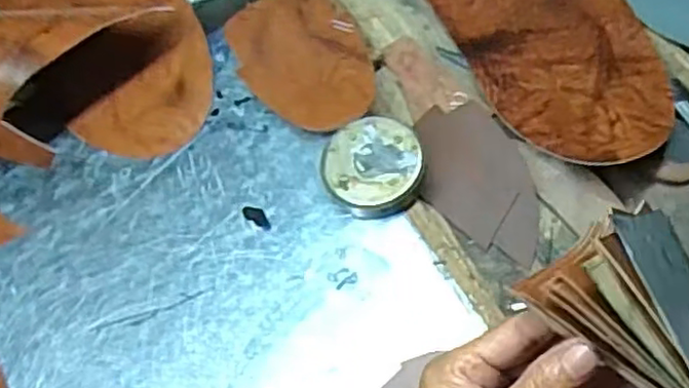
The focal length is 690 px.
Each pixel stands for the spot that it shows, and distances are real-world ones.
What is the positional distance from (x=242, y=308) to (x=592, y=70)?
343mm

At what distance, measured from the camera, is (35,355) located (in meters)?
0.517

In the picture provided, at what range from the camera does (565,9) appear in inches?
23.97

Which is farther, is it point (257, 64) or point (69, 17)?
point (257, 64)

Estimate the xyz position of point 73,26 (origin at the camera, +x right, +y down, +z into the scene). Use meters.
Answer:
(-0.196, -0.122, 0.522)

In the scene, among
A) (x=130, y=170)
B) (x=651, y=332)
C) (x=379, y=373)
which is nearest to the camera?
(x=651, y=332)

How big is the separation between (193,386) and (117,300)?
3.67 inches

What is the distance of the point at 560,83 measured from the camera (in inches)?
22.44

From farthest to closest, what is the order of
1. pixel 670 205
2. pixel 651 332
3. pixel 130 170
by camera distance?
pixel 130 170 > pixel 670 205 > pixel 651 332

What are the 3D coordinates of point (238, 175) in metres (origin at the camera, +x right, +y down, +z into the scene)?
(-0.085, -0.015, 0.564)

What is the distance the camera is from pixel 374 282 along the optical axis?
0.502 metres

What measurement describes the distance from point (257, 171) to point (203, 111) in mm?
76

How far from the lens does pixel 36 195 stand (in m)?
0.580

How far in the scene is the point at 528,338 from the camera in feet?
1.058

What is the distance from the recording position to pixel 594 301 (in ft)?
0.940

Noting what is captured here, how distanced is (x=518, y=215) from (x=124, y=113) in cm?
33.6

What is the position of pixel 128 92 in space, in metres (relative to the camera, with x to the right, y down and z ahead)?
(-0.181, -0.085, 0.600)

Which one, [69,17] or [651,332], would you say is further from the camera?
[69,17]

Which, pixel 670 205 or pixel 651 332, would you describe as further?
pixel 670 205

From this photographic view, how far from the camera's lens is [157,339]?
512 millimetres

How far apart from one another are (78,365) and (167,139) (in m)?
0.193

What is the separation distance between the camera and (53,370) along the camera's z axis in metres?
0.510

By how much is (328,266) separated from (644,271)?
257 millimetres
